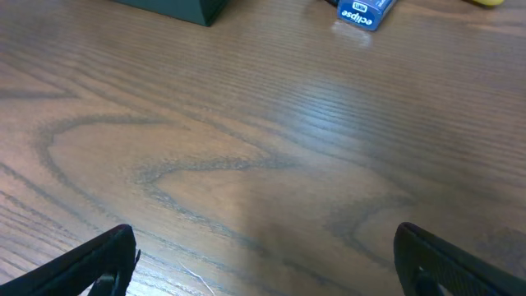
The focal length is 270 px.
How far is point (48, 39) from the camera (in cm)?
25.7
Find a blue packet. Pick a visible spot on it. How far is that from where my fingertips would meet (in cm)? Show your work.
Where the fingertips would meet: pixel (259, 244), depth ≈ 9.5 cm
Blue packet: pixel (362, 12), depth ≈ 23.3 cm
Forward = object depth − fingertip depth = 23.3 − 9.5 = 13.8 cm
Right of the fingertips ≈ 9.0 cm
Down from the fingertips ≈ -15.3 cm
Straight-line distance = √(forward² + right² + down²) = √(13.8² + 9.0² + (-15.3)²) = 22.5 cm
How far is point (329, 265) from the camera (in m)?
0.162
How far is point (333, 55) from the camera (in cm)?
23.3
